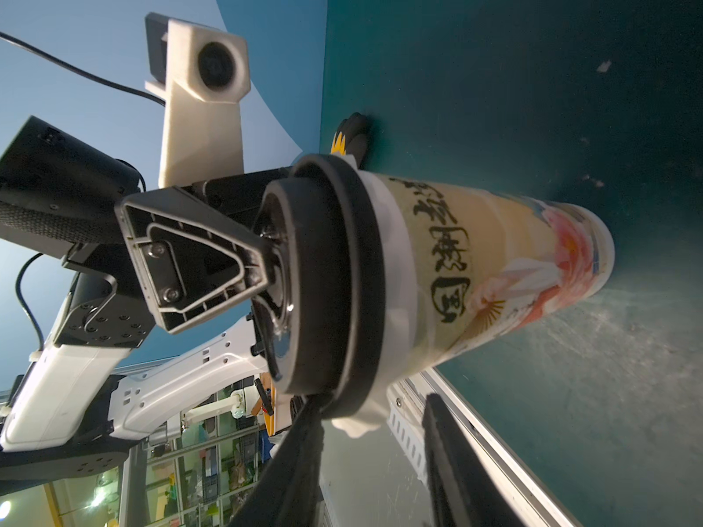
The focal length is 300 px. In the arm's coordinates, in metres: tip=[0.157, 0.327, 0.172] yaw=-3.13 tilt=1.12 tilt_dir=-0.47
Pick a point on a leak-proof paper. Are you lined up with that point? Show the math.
Leak-proof paper: pixel (402, 273)
Where the gripper would land if it went straight down: (366, 423)
Error right in the picture ≈ 0.011 m
Error up in the picture ≈ 0.046 m
Picture right, in the arm's axes = (cos(yaw), sin(yaw)) = (cos(-3.13), sin(-3.13)) = (-1.000, -0.012)
Picture up, in the arm's axes = (-sin(yaw), cos(yaw)) = (0.012, -1.000)
Move = error right · picture right + error up · picture up = 0.011 · (-1.000, -0.012) + 0.046 · (0.012, -1.000) = (-0.010, -0.046) m
Target = tip + move = (0.157, 0.327) + (-0.010, -0.046) = (0.147, 0.281) m
Distance to move = √((-0.010)² + (-0.046)²) = 0.047 m
Lined up (within 0.02 m)? 0.047 ≥ 0.02, so no
